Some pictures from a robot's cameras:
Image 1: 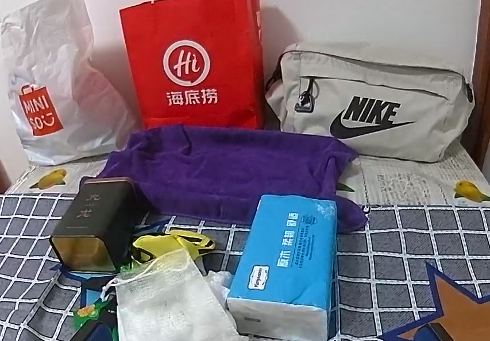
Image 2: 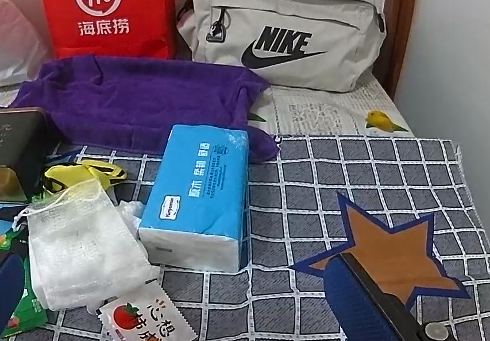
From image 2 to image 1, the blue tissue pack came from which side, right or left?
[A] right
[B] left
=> B
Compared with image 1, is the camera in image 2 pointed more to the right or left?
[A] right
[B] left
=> A
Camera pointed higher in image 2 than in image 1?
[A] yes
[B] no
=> B
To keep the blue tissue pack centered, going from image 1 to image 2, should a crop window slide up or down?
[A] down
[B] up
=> B
